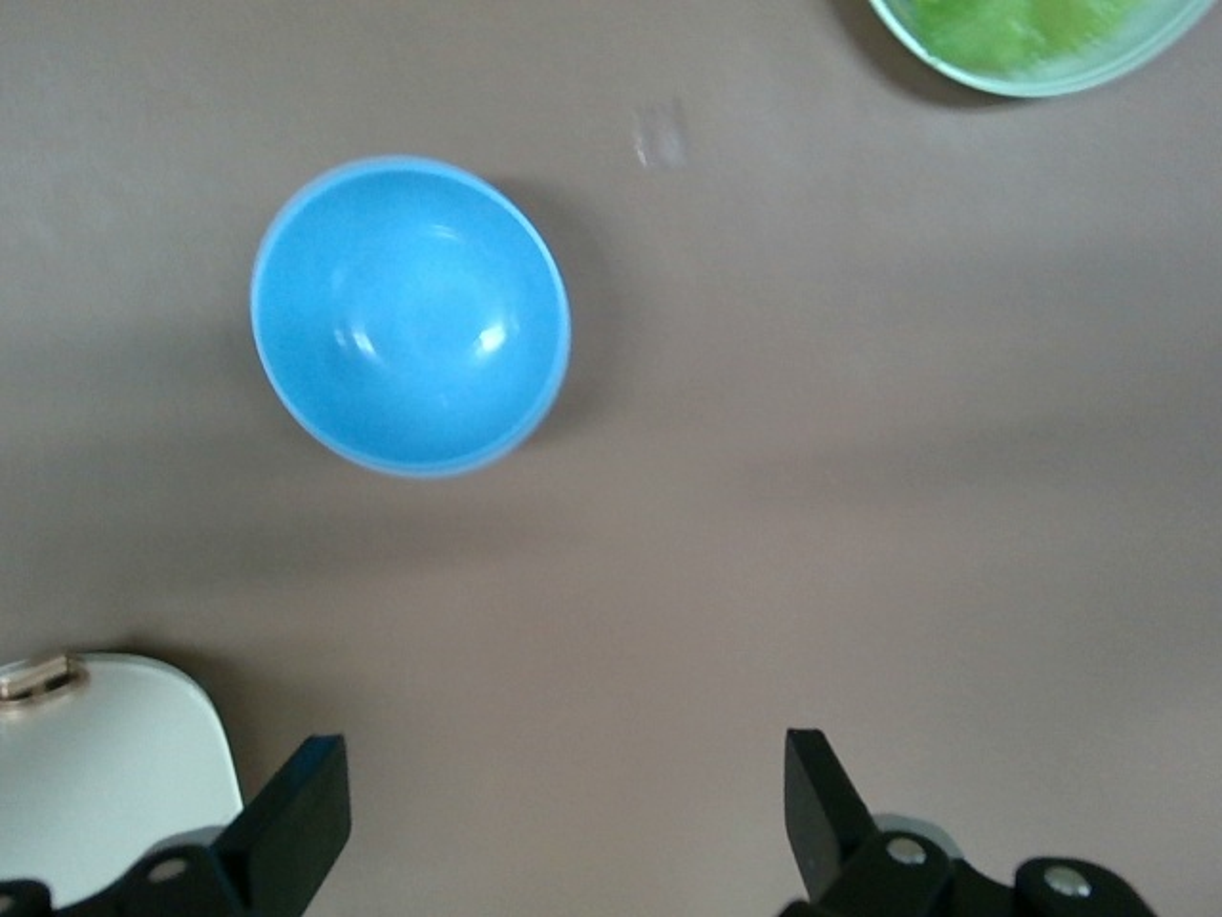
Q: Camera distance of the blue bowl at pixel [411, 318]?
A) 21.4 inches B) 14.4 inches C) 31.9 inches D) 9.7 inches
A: B
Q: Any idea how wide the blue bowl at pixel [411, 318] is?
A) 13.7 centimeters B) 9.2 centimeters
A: A
